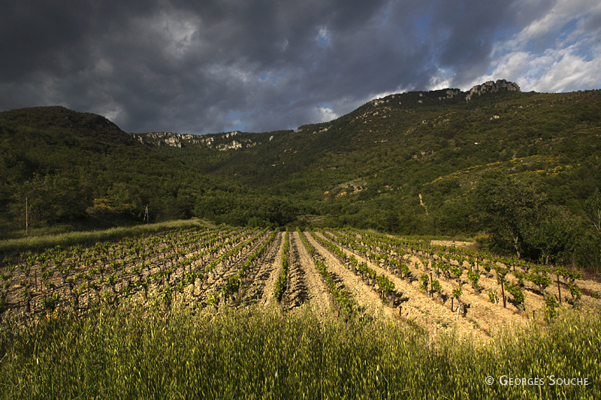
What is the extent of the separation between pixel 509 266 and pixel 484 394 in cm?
1696

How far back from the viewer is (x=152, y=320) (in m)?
3.73

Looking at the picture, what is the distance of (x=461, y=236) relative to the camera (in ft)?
125

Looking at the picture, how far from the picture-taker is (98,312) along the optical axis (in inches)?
186

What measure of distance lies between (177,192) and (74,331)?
8060cm

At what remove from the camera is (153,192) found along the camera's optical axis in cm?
6494

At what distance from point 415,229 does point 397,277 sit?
39001 mm

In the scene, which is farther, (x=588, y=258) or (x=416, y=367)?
(x=588, y=258)

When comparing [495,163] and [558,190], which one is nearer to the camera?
[558,190]

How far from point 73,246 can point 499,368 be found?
33.8 metres

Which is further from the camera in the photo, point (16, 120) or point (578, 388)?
point (16, 120)

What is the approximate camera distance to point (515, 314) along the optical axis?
816 cm

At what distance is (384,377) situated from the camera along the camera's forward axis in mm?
2457

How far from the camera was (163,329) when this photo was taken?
3.43 metres

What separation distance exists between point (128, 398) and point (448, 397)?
3.15 m

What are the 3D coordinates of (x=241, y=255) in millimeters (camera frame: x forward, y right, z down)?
(22047, -5844, 5509)

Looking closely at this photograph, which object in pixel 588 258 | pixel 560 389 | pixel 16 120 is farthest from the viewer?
pixel 16 120

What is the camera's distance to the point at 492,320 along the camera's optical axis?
309 inches

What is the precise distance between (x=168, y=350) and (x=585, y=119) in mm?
97653

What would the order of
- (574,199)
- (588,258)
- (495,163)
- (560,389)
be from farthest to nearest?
(495,163), (574,199), (588,258), (560,389)

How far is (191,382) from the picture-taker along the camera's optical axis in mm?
2264

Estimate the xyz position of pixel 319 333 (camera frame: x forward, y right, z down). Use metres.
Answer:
(3.63, 0.31, 2.18)

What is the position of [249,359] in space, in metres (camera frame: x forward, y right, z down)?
(2.84, -0.66, 2.03)
